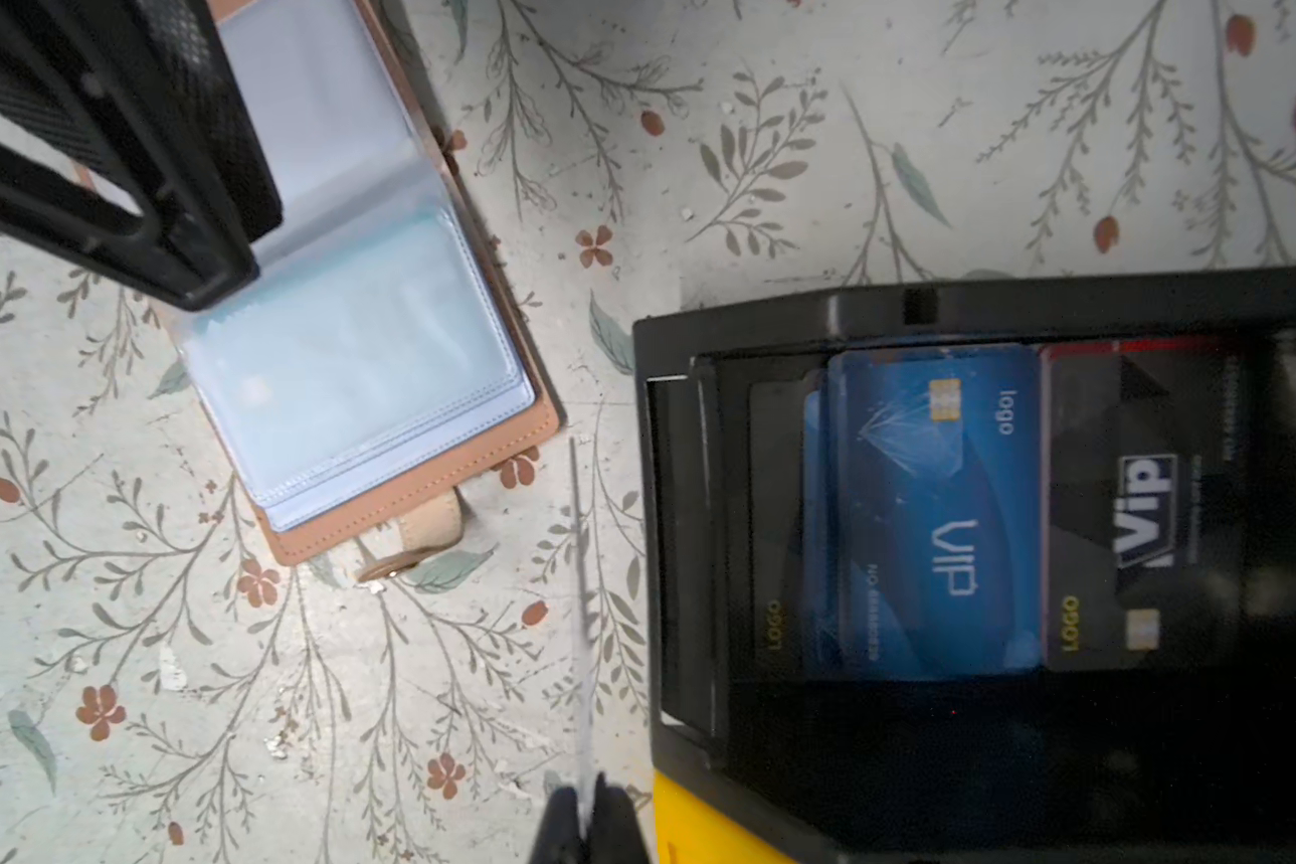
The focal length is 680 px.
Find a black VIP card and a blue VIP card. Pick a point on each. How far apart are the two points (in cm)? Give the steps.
Black VIP card: pixel (1140, 399), depth ≈ 18.9 cm
Blue VIP card: pixel (932, 412), depth ≈ 19.3 cm
Offset across the image ≈ 5.7 cm
Depth offset = 19.3 - 18.9 = 0.4 cm
Total distance = √(offset across the image² + depth offset²) = √(5.7² + 0.4²) = 5.7 cm
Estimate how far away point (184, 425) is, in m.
0.23
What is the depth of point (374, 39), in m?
0.20
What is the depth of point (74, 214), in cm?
9.4
